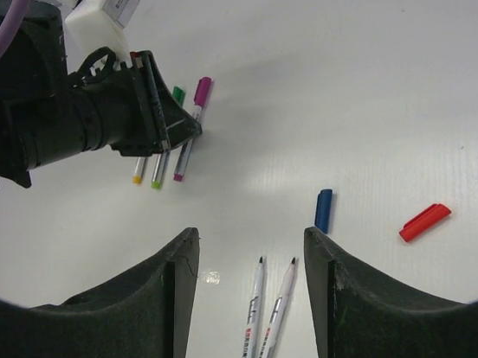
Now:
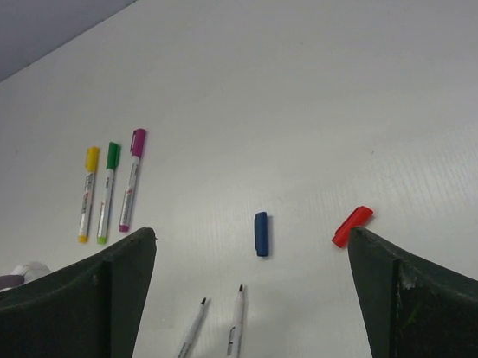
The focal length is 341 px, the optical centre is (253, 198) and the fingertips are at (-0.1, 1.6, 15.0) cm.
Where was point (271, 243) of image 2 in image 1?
[332, 221]
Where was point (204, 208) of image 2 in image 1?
[266, 173]
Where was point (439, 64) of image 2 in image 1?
out of view
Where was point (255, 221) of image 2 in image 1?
[319, 197]
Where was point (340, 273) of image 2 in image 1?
[401, 268]
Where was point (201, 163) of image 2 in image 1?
[268, 125]
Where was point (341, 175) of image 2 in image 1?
[421, 167]
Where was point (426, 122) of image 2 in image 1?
out of view
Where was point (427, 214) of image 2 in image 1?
out of view
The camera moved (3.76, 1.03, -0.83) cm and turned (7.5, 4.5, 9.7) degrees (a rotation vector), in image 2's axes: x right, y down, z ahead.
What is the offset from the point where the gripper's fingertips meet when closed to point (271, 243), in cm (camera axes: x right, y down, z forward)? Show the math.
Match in image 1: (332, 221)
Lens distortion: small
Without the rotation = (332, 221) rotated by (-7.5, -4.5, -9.7) degrees = (312, 254)
Disparity in x = 312 - 271 = 41 px
Pixels from centre = 312 - 253 = 59 px
Depth = (focal length * move right - pixels from centre * move ahead) / disparity = (341 * 3.76 - 59 * (-0.83)) / 41 = (1282.16 - (-48.97)) / 41 = 1331.13 / 41 = 32.5 cm
Right of the camera = (x - centre x) * depth / focal length = (271 - 253) * 32.5 / 341 = 1.7 cm
Down from the camera = (y - centre y) * depth / focal length = (243 - 198) * 32.5 / 341 = 4.3 cm
Offset = (right, down, depth) - fingertips = (1.7, 4.3, 32.5) - (-0.1, 1.6, 15.0) = (1.8, 2.7, 17.5) cm
Between the fingers? no
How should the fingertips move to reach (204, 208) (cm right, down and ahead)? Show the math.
Match in image 1: (266, 173)
Lens distortion: small
Without the rotation = (266, 173) rotated by (-7.5, -4.5, -9.7) degrees = (239, 218)
Disparity in x = 239 - 204 = 35 px
Pixels from centre = 239 - 253 = -14 px
Depth = (focal length * move right - pixels from centre * move ahead) / disparity = (341 * 3.76 - (-14) * (-0.83)) / 35 = (1282.16 - 11.62) / 35 = 1270.54 / 35 = 36.3 cm
Right of the camera = (x - centre x) * depth / focal length = (204 - 253) * 36.3 / 341 = -5.2 cm
Down from the camera = (y - centre y) * depth / focal length = (208 - 198) * 36.3 / 341 = 1.1 cm
Offset = (right, down, depth) - fingertips = (-5.2, 1.1, 36.3) - (-0.1, 1.6, 15.0) = (-5.1, -0.5, 21.3) cm
Between the fingers? no
